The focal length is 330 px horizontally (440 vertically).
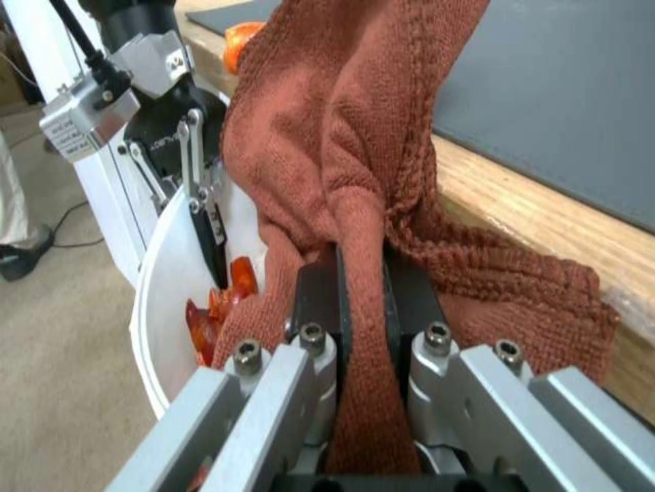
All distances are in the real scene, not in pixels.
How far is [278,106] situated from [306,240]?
0.046m

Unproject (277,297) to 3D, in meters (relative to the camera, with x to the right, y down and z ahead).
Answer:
(-0.019, 0.015, 0.126)

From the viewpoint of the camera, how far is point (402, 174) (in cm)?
13.2

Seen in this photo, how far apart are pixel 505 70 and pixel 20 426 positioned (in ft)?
4.100

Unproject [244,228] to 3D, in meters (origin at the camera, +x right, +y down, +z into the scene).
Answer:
(-0.075, -0.012, 0.299)

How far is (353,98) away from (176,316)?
19.2 centimetres

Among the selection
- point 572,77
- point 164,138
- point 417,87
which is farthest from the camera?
point 164,138

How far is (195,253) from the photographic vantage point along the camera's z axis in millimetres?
275

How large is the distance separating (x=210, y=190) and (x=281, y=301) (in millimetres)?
172

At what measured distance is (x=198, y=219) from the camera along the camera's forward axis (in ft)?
0.875

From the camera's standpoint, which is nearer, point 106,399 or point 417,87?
point 417,87

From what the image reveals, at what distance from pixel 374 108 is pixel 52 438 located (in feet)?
3.641

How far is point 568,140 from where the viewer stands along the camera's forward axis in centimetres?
13.5

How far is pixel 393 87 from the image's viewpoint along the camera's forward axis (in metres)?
0.127

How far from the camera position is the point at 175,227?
25.5cm

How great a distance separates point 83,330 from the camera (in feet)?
3.655

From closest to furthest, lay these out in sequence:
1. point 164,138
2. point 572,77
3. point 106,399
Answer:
point 572,77 → point 164,138 → point 106,399

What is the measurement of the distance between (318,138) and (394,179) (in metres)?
0.037

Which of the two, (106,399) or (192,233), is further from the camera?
(106,399)

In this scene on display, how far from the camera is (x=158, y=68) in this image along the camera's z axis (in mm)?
213

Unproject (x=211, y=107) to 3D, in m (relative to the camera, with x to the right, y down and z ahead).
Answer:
(-0.085, -0.076, 0.242)

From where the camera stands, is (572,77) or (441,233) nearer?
(441,233)

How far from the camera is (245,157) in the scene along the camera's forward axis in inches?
5.87
